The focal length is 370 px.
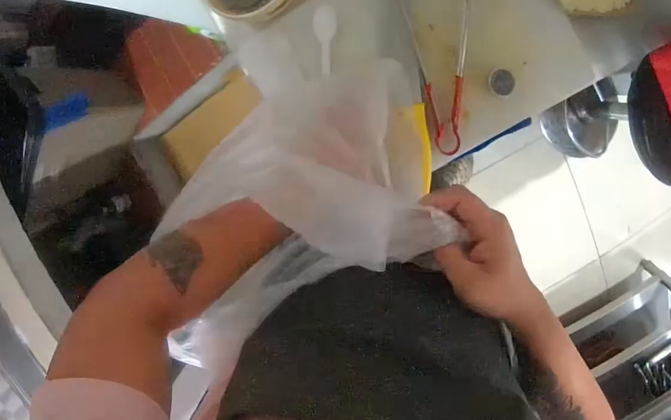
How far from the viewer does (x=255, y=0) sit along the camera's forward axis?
0.413 m

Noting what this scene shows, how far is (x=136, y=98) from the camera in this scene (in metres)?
1.050

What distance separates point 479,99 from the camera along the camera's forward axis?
461 mm

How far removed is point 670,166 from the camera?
0.591 meters

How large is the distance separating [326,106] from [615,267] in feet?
5.109

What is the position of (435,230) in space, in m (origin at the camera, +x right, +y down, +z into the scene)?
(0.078, 0.016, 0.282)

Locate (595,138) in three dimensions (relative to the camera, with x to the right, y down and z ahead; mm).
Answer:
(928, -263, 1079)

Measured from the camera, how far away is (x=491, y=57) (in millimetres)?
441

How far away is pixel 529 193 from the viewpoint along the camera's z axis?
4.090 feet

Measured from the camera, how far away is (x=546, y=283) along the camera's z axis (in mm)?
1281

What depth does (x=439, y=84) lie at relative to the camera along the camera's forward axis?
46.9 cm

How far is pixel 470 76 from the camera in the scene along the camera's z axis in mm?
454

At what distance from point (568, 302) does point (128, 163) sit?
178.5cm

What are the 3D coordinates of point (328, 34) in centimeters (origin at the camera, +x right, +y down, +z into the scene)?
(-1.3, -23.8, 46.6)

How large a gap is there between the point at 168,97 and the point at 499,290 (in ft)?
3.818
